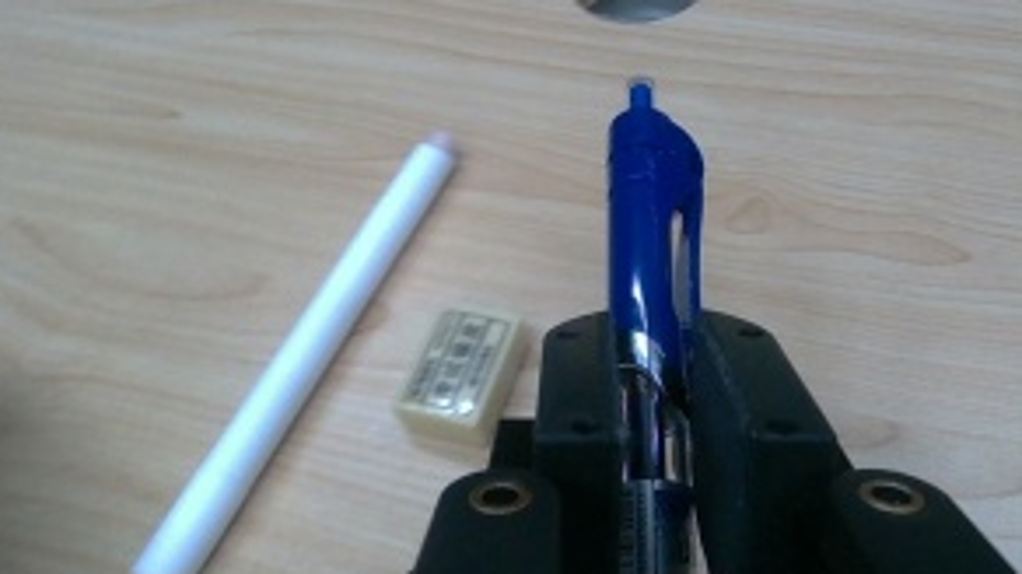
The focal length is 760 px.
For the white pen at (302, 355) and the blue pen at (649, 243) to be equally far from the camera by moving only the white pen at (302, 355), should the white pen at (302, 355) go toward the camera or away from the camera? toward the camera
If the blue pen at (649, 243) and the white pen at (302, 355) traded places in a tray, with the white pen at (302, 355) moving to where the blue pen at (649, 243) is, which way in the image would the white pen at (302, 355) move, left or right? right
If I exchange the positions of the blue pen at (649, 243) and the white pen at (302, 355), which way does the white pen at (302, 355) travel in this photo, left or right? right
